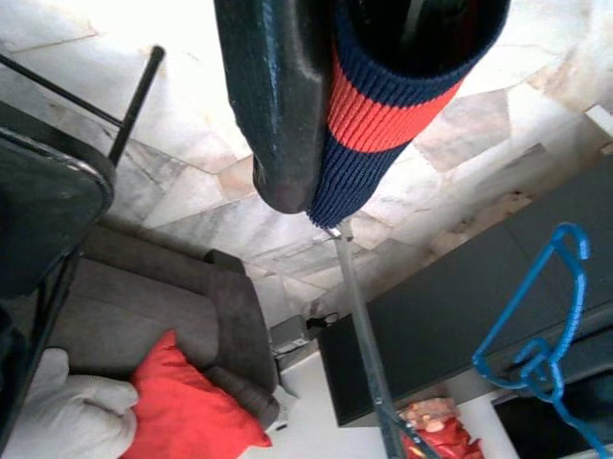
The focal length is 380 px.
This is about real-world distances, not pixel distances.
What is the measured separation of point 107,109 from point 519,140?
1.07 m

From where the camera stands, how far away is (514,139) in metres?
1.09

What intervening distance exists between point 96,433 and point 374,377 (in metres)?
0.53

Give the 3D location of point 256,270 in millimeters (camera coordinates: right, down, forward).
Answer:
(-166, 126, 1312)

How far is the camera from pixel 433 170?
1.12 metres

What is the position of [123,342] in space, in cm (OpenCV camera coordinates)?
(-38.3, 23.2, 80.2)

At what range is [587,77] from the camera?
0.97m

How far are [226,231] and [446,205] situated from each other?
0.71 meters

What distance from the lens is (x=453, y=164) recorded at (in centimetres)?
111.8

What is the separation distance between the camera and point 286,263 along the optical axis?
132.1 centimetres

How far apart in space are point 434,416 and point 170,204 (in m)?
0.95

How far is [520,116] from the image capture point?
102.4cm

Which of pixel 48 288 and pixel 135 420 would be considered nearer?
pixel 48 288

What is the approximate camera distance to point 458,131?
102.6 centimetres

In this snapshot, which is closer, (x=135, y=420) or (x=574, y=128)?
(x=135, y=420)

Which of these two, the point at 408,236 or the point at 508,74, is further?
the point at 408,236

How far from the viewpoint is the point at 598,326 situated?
89.4 cm

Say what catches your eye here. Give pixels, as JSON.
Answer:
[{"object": "garment", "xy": [402, 66]}]
